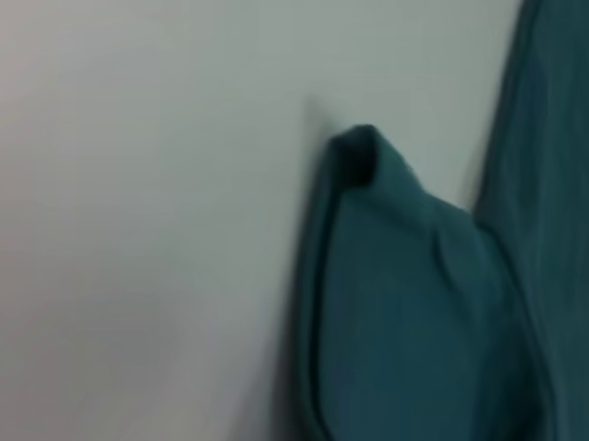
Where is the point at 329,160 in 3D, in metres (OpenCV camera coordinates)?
(0.008, -0.015, 0.235)

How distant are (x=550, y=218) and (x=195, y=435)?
0.637ft

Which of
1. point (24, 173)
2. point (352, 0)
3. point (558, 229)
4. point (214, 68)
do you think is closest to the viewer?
point (24, 173)

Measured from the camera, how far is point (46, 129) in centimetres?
16.6

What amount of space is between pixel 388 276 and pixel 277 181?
1.83 inches

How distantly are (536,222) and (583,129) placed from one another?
0.100 meters

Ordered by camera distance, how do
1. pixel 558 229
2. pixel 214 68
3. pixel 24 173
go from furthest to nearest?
pixel 558 229
pixel 214 68
pixel 24 173

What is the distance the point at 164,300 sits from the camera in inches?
7.10

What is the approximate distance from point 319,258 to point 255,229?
0.024 m

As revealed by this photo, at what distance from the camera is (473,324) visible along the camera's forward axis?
0.273 meters

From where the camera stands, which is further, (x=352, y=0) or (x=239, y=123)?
(x=352, y=0)

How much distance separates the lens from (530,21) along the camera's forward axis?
37.5 centimetres

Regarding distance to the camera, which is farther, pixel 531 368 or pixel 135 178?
pixel 531 368

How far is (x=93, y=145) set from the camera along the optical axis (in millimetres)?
174

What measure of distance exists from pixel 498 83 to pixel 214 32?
0.157m

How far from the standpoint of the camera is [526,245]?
0.300 metres

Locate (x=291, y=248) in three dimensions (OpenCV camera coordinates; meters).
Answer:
(-0.001, 0.006, 0.216)

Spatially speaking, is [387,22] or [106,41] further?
[387,22]

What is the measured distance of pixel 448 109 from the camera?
0.299 meters

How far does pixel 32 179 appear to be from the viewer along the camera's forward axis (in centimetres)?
16.1

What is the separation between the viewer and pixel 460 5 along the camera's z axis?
32.6 cm

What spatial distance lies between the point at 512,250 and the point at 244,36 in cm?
12.0

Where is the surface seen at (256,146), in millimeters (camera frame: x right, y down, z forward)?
(-8, -16, 213)
